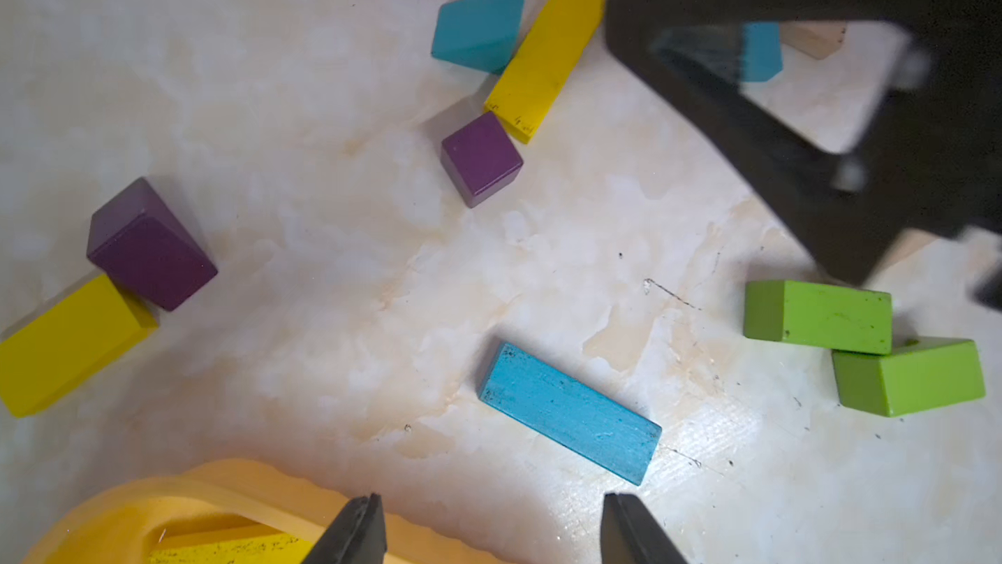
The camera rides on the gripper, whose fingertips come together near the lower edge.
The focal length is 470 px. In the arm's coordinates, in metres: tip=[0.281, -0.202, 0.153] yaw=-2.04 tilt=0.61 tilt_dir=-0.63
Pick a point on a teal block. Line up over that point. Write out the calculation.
Teal block: at (475, 38)
Going straight down, the gripper lands at: (456, 407)
Error right in the image ≈ 0.008 m
Error up in the image ≈ 0.172 m
Image right, in the arm's axes = (cos(yaw), sin(yaw)) = (cos(-2.04), sin(-2.04)) = (-0.452, -0.892)
Image up, in the arm's axes = (-sin(yaw), cos(yaw)) = (0.892, -0.452)
Move = error right × image right + error up × image up = 0.008 × (-0.452, -0.892) + 0.172 × (0.892, -0.452) = (0.150, -0.085) m
Target = tip + move = (0.281, -0.202) + (0.150, -0.085) = (0.431, -0.287) m
Distance to move = √(0.150² + (-0.085)²) = 0.172 m
Already lined up (within 0.02 m)? 0.172 ≥ 0.02, so no
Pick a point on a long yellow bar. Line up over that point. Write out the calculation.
Long yellow bar: at (98, 323)
Going straight down, the gripper lands at: (456, 407)
Error right in the image ≈ -0.158 m
Error up in the image ≈ 0.040 m
Image right, in the arm's axes = (cos(yaw), sin(yaw)) = (cos(-2.04), sin(-2.04)) = (-0.452, -0.892)
Image up, in the arm's axes = (-sin(yaw), cos(yaw)) = (0.892, -0.452)
Move = error right × image right + error up × image up = -0.158 × (-0.452, -0.892) + 0.040 × (0.892, -0.452) = (0.107, 0.123) m
Target = tip + move = (0.281, -0.202) + (0.107, 0.123) = (0.388, -0.079) m
Distance to move = √(0.107² + 0.123²) = 0.163 m
Already lined up (within 0.02 m)? 0.163 ≥ 0.02, so no
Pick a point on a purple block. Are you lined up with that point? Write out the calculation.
Purple block: at (144, 250)
Going straight down, the gripper lands at: (456, 407)
Error right in the image ≈ -0.137 m
Error up in the image ≈ 0.069 m
Image right, in the arm's axes = (cos(yaw), sin(yaw)) = (cos(-2.04), sin(-2.04)) = (-0.452, -0.892)
Image up, in the arm's axes = (-sin(yaw), cos(yaw)) = (0.892, -0.452)
Move = error right × image right + error up × image up = -0.137 × (-0.452, -0.892) + 0.069 × (0.892, -0.452) = (0.123, 0.091) m
Target = tip + move = (0.281, -0.202) + (0.123, 0.091) = (0.404, -0.111) m
Distance to move = √(0.123² + 0.091²) = 0.153 m
Lined up (within 0.02 m)? 0.153 ≥ 0.02, so no
